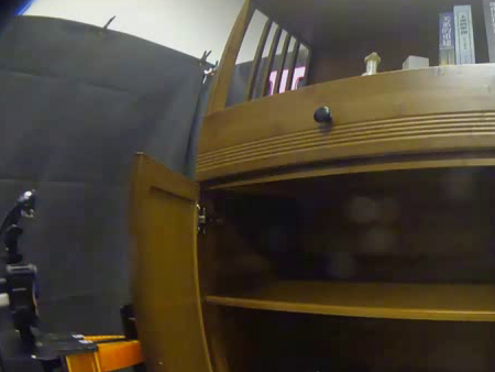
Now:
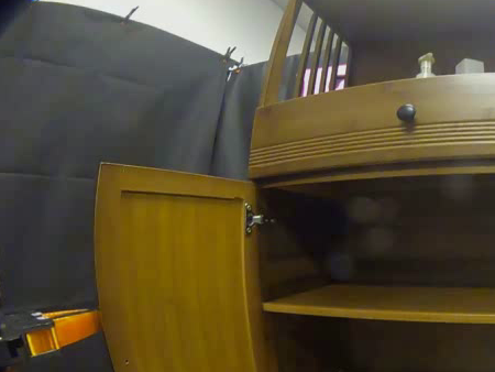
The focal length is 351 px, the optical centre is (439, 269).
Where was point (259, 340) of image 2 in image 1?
[209, 334]
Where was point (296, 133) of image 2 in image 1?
[234, 138]
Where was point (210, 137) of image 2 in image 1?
[185, 138]
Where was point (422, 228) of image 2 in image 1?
[373, 224]
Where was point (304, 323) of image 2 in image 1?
[257, 316]
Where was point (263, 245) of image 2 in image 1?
[215, 244]
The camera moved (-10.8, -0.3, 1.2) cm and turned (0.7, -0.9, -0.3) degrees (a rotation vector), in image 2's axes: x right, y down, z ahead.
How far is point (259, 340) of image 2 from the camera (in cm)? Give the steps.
Match in image 1: (209, 334)
Lens distortion: too large to triangulate
Depth by eye ≈ 52.0 cm
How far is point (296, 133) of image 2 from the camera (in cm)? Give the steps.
Match in image 1: (234, 138)
Lens distortion: too large to triangulate
Depth by eye ≈ 45.2 cm
